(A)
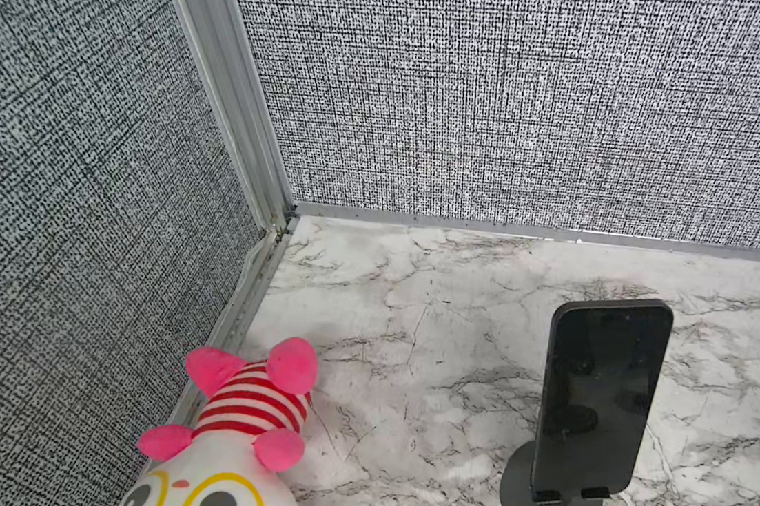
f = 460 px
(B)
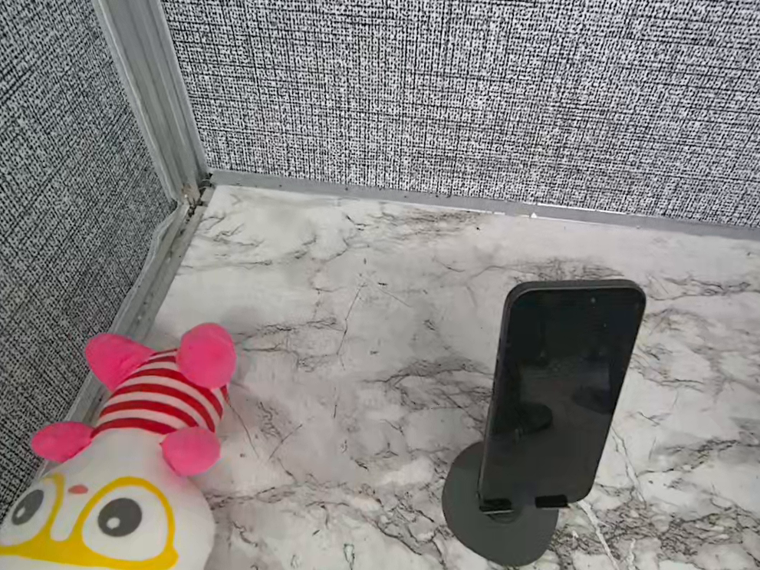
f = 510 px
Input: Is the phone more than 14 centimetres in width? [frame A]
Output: No.
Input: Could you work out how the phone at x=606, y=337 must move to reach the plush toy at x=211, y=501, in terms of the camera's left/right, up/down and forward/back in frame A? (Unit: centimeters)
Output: Left: 24.6 centimetres; down: 10.1 centimetres; forward: 2.8 centimetres.
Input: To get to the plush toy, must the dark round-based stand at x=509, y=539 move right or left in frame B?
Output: Left.
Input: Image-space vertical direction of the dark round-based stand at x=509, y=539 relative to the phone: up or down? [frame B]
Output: Down.
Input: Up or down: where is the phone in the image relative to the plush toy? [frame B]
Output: Up.
